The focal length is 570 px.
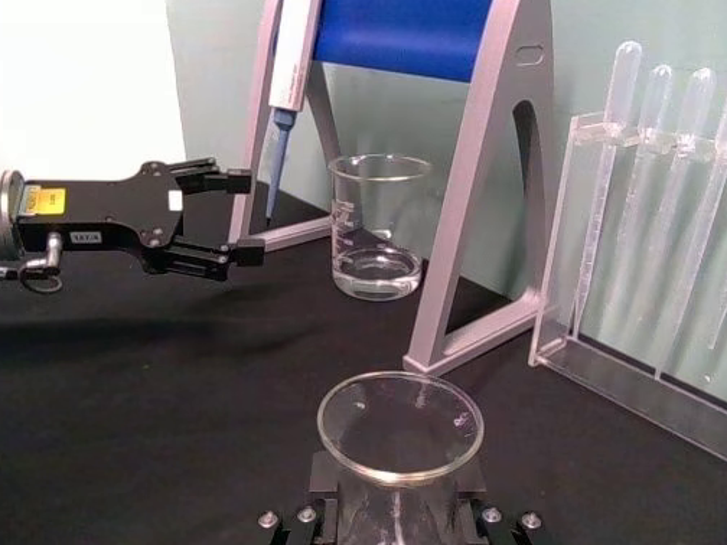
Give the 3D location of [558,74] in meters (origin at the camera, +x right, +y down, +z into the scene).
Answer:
(0.151, -0.154, 0.442)

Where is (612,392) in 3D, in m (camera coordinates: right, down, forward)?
(0.176, 0.085, 0.396)

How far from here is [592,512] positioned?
304 mm

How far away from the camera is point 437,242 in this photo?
39.5 cm

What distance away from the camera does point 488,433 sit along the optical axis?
363mm

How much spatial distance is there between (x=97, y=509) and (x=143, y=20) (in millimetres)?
886

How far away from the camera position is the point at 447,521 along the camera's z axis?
0.140 m

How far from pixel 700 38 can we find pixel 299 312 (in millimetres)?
356

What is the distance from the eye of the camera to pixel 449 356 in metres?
0.421

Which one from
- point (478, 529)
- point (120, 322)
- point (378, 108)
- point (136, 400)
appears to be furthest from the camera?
point (378, 108)

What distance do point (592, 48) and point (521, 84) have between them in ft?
0.292

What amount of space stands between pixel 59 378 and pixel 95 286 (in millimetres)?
153

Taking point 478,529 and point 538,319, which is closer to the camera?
point 478,529

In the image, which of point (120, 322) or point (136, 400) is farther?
point (120, 322)

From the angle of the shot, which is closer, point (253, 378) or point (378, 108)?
point (253, 378)

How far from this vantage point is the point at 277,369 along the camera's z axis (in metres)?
0.424

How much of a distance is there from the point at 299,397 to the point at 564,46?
32.7 centimetres

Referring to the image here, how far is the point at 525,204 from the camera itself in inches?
17.75

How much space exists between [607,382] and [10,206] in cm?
41.0

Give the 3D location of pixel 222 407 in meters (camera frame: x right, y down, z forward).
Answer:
(-0.095, 0.091, 0.382)

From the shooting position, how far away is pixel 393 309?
51.2cm

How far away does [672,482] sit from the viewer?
324mm

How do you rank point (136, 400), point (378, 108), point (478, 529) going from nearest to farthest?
point (478, 529) < point (136, 400) < point (378, 108)
